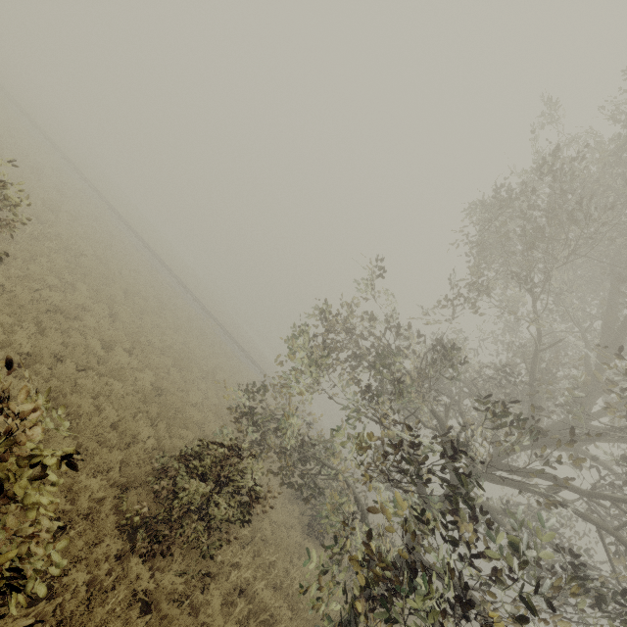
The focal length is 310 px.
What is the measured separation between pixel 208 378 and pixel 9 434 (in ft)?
50.6

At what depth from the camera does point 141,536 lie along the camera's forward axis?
20.5 feet

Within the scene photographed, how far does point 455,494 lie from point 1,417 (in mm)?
5517

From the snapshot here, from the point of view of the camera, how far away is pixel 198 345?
2116 cm

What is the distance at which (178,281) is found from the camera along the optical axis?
30047 millimetres

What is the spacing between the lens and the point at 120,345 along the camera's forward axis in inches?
451

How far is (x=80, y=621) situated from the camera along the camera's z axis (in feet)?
14.4

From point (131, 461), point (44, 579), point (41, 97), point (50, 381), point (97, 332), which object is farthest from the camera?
point (41, 97)

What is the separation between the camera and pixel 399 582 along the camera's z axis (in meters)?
4.54

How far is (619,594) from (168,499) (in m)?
8.85

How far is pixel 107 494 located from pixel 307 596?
7.20 meters

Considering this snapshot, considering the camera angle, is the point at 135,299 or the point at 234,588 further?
the point at 135,299

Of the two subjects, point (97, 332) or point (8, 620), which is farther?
point (97, 332)

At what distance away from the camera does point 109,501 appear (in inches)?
246

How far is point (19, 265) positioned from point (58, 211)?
29.8 feet

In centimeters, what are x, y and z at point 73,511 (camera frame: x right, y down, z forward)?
(-429, 355, 562)

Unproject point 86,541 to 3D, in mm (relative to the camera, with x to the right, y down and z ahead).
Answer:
(-3866, 3883, 5344)

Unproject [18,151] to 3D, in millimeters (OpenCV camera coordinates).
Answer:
(-17136, -9406, 18188)

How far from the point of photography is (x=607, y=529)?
22.8 ft

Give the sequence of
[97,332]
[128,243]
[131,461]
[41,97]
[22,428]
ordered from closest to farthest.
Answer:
1. [22,428]
2. [131,461]
3. [97,332]
4. [128,243]
5. [41,97]

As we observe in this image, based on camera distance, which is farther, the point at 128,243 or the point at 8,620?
the point at 128,243

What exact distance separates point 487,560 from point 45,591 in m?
6.61

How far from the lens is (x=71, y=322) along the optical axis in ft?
34.1
